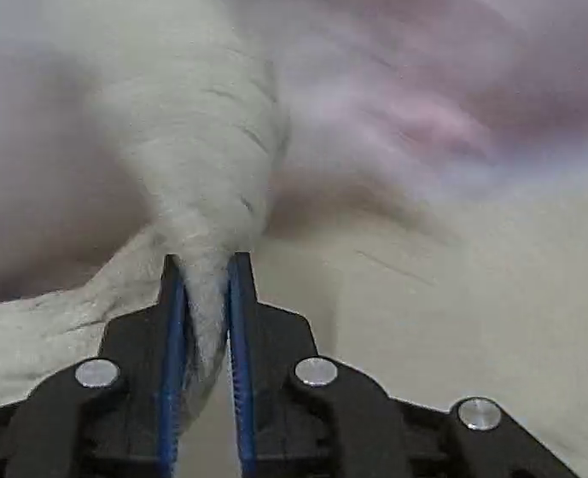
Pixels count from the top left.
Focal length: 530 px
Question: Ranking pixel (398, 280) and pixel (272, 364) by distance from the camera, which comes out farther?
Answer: Ranking pixel (398, 280) and pixel (272, 364) by depth, the farther comes out as pixel (398, 280).

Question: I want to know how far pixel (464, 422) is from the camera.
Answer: From the viewpoint of this photo, pixel (464, 422) is 8.2 cm away.

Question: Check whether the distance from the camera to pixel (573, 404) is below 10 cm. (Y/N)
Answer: N.

